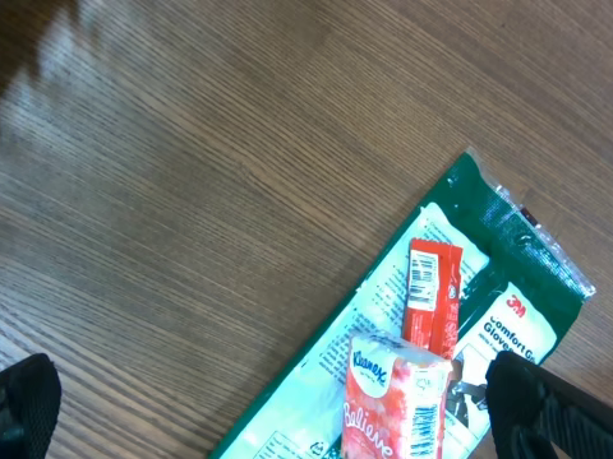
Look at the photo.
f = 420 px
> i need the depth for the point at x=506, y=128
The camera sees the point at x=506, y=128 at a depth of 275 mm.
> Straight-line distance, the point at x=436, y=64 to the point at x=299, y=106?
The estimated distance from the point at x=299, y=106 to the point at x=436, y=64 is 92 mm.
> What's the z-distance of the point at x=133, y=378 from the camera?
The camera's distance to the point at x=133, y=378 comes out to 215 mm.
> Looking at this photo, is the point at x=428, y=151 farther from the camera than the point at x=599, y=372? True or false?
False
